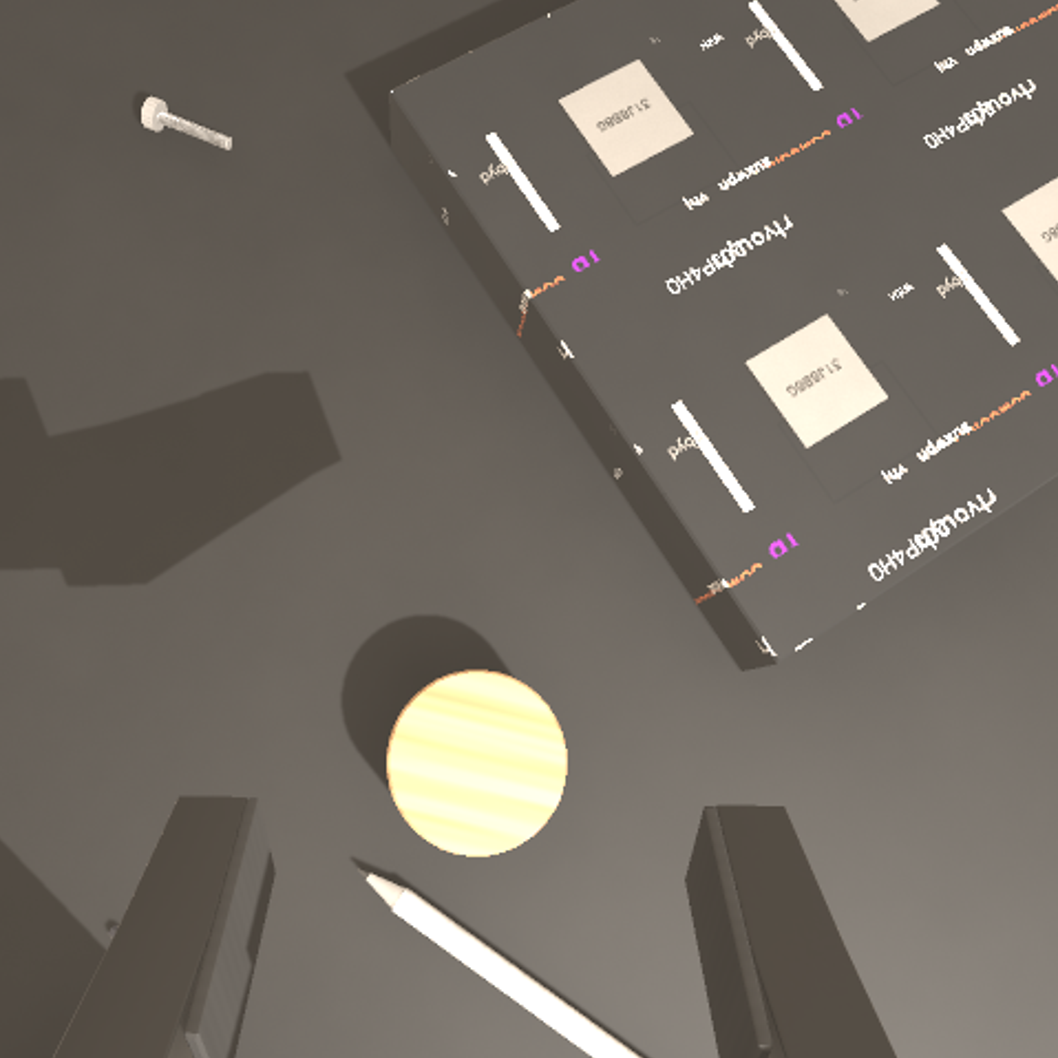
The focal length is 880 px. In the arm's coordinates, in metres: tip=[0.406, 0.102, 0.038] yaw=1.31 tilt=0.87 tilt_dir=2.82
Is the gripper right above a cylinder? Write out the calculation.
Cylinder: pixel (475, 763)
Going straight down, the gripper lands at: (451, 794)
Gap right in the picture ≈ 0.006 m
Gap up in the picture ≈ 0.008 m
Picture right, in the arm's axes = (cos(yaw), sin(yaw)) = (cos(1.31), sin(1.31)) = (0.258, 0.966)
Picture up, in the arm's axes = (-sin(yaw), cos(yaw)) = (-0.966, 0.258)
Move = gap right * picture right + gap up * picture up = 0.006 * (0.258, 0.966) + 0.008 * (-0.966, 0.258) = (-0.006, 0.008) m
Goal = tip + move = (0.406, 0.102) + (-0.006, 0.008) = (0.400, 0.110) m
Length of the move = sqrt((-0.006)^2 + 0.008^2) = 0.010 m
Lined up (within 0.02 m)? 0.010 < 0.02, so yes
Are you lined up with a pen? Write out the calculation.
Pen: pixel (566, 1021)
Going straight down, the gripper lands at: (451, 794)
Gap right in the picture ≈ 0.033 m
Gap up in the picture ≈ -0.057 m
Picture right, in the arm's axes = (cos(yaw), sin(yaw)) = (cos(1.31), sin(1.31)) = (0.258, 0.966)
Picture up, in the arm's axes = (-sin(yaw), cos(yaw)) = (-0.966, 0.258)
Move = gap right * picture right + gap up * picture up = 0.033 * (0.258, 0.966) + (-0.057) * (-0.966, 0.258) = (0.064, 0.017) m
Goal = tip + move = (0.406, 0.102) + (0.064, 0.017) = (0.470, 0.119) m
Length of the move = sqrt(0.064^2 + 0.017^2) = 0.066 m
Lined up (within 0.02 m)? 0.066 >= 0.02, so no
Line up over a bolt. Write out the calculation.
Bolt: pixel (162, 118)
Going straight down, the gripper lands at: (451, 794)
Gap right in the picture ≈ -0.098 m
Gap up in the picture ≈ 0.207 m
Picture right, in the arm's axes = (cos(yaw), sin(yaw)) = (cos(1.31), sin(1.31)) = (0.258, 0.966)
Picture up, in the arm's axes = (-sin(yaw), cos(yaw)) = (-0.966, 0.258)
Move = gap right * picture right + gap up * picture up = -0.098 * (0.258, 0.966) + 0.207 * (-0.966, 0.258) = (-0.225, -0.041) m
Goal = tip + move = (0.406, 0.102) + (-0.225, -0.041) = (0.181, 0.061) m
Length of the move = sqrt((-0.225)^2 + (-0.041)^2) = 0.229 m
Lined up already (within 0.02 m)? 0.229 >= 0.02, so no
